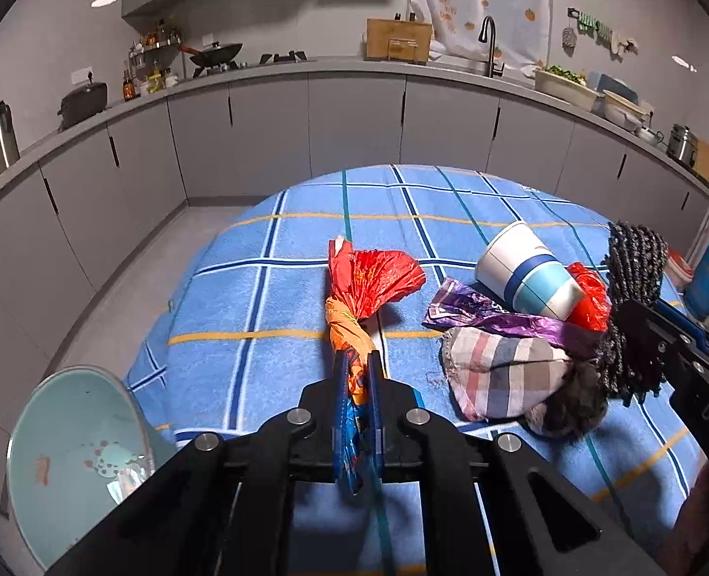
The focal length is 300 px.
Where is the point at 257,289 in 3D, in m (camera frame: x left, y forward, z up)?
(0.080, 0.235, -0.001)

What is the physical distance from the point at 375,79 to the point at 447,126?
0.38 m

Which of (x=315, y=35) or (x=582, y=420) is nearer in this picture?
(x=582, y=420)

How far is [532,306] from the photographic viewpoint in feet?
0.65

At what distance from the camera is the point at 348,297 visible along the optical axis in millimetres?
171

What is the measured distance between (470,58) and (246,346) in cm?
192.9

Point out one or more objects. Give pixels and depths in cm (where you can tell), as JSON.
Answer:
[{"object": "purple wrapper", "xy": [490, 315], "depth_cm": 19.9}, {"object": "paper cup", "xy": [524, 271], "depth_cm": 20.2}, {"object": "bin", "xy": [77, 452]}, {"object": "twisted red-orange wrapper", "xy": [370, 283], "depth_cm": 18.3}]

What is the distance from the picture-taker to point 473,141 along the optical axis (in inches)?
45.85

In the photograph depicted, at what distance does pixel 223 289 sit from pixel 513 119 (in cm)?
139.1

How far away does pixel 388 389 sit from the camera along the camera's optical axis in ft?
0.31

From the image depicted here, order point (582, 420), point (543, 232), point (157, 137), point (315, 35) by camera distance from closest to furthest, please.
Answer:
1. point (582, 420)
2. point (543, 232)
3. point (157, 137)
4. point (315, 35)

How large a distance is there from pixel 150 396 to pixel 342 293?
0.39m

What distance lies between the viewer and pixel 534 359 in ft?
0.53

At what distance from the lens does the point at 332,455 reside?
0.07 m

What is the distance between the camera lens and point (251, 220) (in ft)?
1.02

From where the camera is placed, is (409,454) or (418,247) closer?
(409,454)

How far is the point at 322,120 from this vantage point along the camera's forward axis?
119.6cm

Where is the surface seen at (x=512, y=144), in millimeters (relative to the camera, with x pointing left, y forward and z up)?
(-741, 1127, 674)
